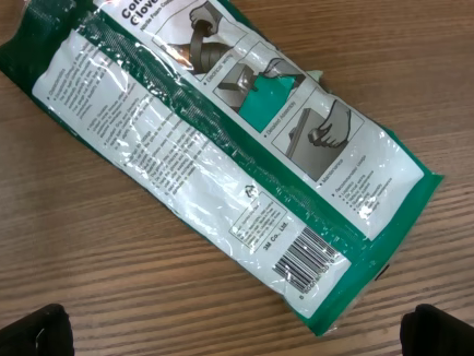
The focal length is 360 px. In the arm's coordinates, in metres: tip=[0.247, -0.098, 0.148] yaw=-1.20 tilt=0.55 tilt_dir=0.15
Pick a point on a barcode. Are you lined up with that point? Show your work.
Barcode: at (308, 258)
Where the gripper would land: (211, 261)
Gap right in the image ≈ 0.061 m
Gap up in the image ≈ 0.005 m
Image right, in the arm's axes = (cos(yaw), sin(yaw)) = (cos(-1.20), sin(-1.20)) = (0.362, -0.932)
Image up, in the arm's axes = (-sin(yaw), cos(yaw)) = (0.932, 0.362)
Move = gap right · image right + gap up · image up = 0.061 · (0.362, -0.932) + 0.005 · (0.932, 0.362) = (0.027, -0.055) m
Target = tip + move = (0.247, -0.098) + (0.027, -0.055) = (0.274, -0.153) m
Distance to move = √(0.027² + (-0.055)²) = 0.061 m
Lined up (within 0.02 m)? 0.061 ≥ 0.02, so no
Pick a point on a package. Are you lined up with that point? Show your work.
Package: at (296, 184)
Where the gripper would land: (211, 261)
Gap right in the image ≈ 0.050 m
Gap up in the image ≈ 0.052 m
Image right, in the arm's axes = (cos(yaw), sin(yaw)) = (cos(-1.20), sin(-1.20)) = (0.362, -0.932)
Image up, in the arm's axes = (-sin(yaw), cos(yaw)) = (0.932, 0.362)
Move = gap right · image right + gap up · image up = 0.050 · (0.362, -0.932) + 0.052 · (0.932, 0.362) = (0.067, -0.028) m
Target = tip + move = (0.247, -0.098) + (0.067, -0.028) = (0.314, -0.126) m
Distance to move = √(0.067² + (-0.028)²) = 0.073 m
Lined up (within 0.02 m)? 0.073 ≥ 0.02, so no
